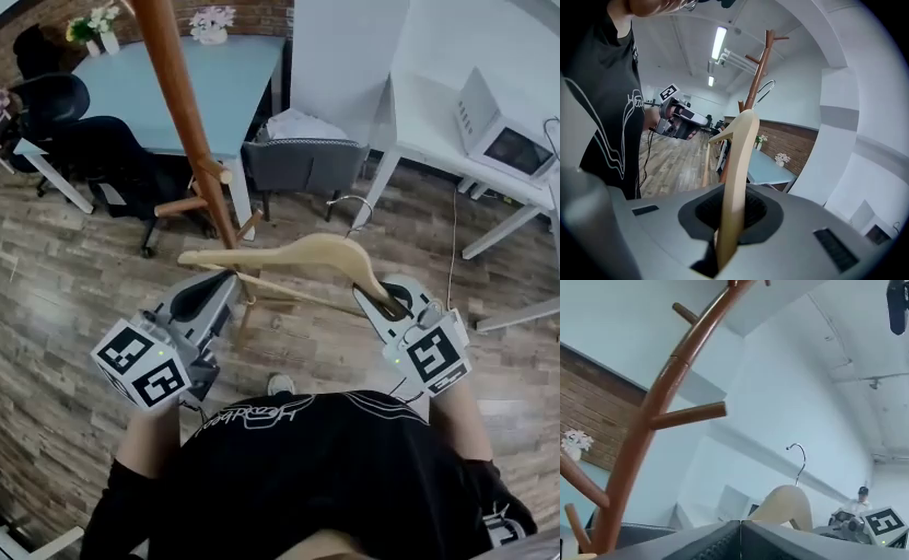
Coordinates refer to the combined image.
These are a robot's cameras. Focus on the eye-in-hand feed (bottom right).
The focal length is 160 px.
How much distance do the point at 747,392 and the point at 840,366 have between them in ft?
5.397

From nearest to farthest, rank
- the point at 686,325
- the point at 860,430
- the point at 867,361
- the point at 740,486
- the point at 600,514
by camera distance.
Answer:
the point at 600,514 → the point at 686,325 → the point at 740,486 → the point at 867,361 → the point at 860,430

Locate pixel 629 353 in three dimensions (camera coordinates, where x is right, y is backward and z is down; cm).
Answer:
(-76.0, -102.7, -51.3)

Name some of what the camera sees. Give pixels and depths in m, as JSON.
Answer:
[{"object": "rack", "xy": [654, 408], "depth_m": 0.174}]

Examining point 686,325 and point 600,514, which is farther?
point 686,325

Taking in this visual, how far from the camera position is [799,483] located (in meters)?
1.916

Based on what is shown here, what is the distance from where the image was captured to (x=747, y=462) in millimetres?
1505

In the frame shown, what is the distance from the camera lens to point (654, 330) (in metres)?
1.126

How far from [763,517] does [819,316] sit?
2.280 meters

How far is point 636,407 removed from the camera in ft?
3.684

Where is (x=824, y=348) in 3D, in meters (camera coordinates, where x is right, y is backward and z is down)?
(1.255, -2.022, -1.042)

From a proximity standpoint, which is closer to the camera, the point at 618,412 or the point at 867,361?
the point at 618,412

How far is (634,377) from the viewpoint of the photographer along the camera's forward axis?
1040 mm

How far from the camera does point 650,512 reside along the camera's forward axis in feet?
3.005

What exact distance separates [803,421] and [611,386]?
6.757 feet

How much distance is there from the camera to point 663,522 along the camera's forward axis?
0.942m

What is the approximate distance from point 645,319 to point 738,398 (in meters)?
1.038

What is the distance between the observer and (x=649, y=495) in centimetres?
93.4
